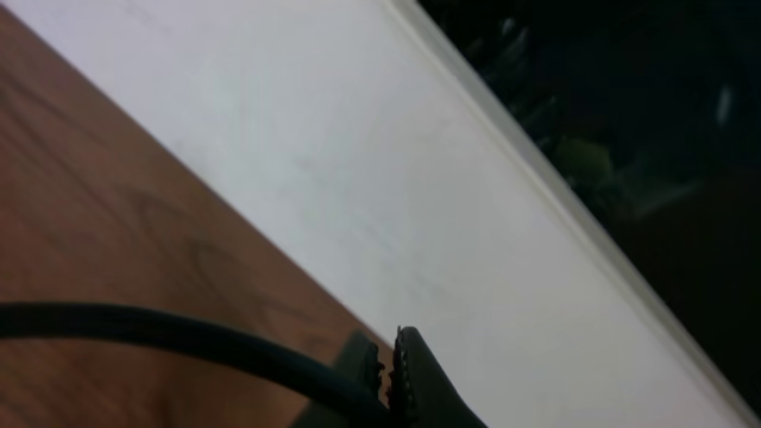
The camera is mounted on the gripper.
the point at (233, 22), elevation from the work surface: 21.1 centimeters
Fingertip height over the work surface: 36.7 centimeters
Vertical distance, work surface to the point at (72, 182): 0.0 centimeters
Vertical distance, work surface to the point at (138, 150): 0.0 centimeters
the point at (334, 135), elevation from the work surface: 20.4 centimeters
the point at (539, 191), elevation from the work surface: 35.3 centimeters
